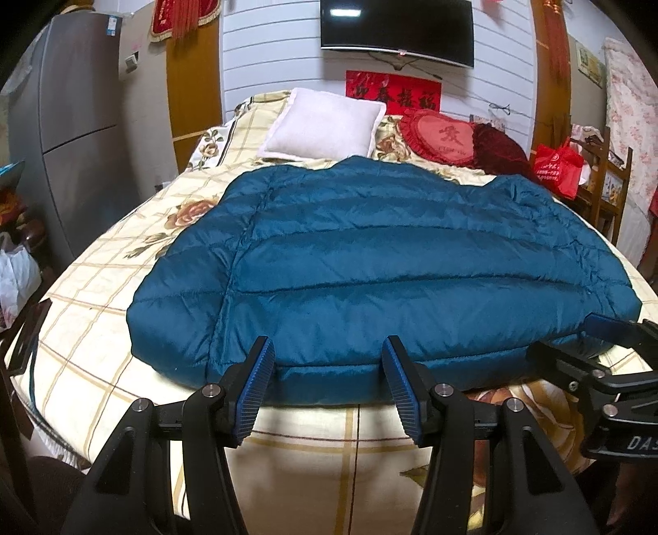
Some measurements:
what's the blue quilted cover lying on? the bed
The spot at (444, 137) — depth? 0.98 m.
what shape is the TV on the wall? The TV is a wide, flat rectangle.
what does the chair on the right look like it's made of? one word Wood
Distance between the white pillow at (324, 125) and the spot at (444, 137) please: 0.61 m.
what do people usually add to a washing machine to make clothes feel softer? fabric softener
